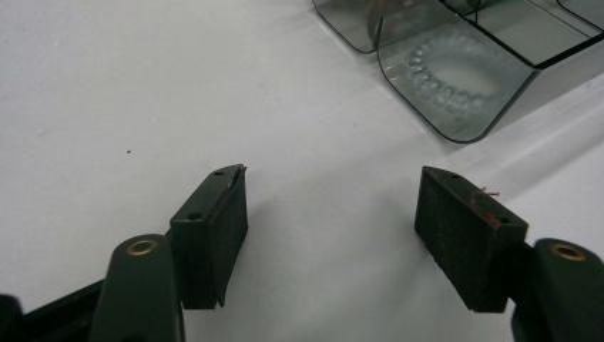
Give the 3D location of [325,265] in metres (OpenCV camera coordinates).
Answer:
(0.008, 0.031, 0.100)

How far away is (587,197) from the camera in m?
0.113

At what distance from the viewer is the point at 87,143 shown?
0.409 ft

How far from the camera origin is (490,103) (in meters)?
0.097

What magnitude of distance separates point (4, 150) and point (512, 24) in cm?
24.3

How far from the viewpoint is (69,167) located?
119mm

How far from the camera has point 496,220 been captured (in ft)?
0.207

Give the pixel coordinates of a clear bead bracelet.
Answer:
(445, 74)

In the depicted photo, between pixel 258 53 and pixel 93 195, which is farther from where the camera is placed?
pixel 258 53

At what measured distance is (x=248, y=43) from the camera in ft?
0.512

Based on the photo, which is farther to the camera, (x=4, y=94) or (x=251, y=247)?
(x=4, y=94)

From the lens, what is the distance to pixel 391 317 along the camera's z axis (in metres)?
0.093

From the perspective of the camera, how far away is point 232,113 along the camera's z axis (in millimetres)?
133

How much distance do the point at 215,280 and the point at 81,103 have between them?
0.387 ft

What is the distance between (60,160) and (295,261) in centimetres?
10.1

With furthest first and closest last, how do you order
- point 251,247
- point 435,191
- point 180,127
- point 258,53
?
point 258,53, point 180,127, point 251,247, point 435,191

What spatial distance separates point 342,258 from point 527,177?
79 millimetres

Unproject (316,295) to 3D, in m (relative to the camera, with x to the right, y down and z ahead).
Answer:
(0.005, 0.039, 0.096)
